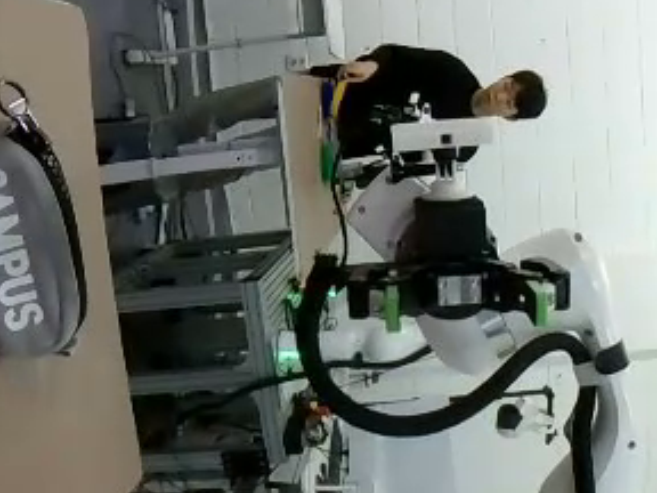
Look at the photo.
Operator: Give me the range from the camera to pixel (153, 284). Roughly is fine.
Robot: 263 centimeters
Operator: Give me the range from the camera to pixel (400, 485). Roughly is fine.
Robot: 264 centimeters
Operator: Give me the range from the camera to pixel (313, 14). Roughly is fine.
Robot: 336 centimeters
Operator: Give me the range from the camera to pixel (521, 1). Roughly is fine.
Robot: 367 centimeters
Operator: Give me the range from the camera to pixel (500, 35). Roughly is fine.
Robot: 371 centimeters
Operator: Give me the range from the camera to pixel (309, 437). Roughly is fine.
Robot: 251 centimeters
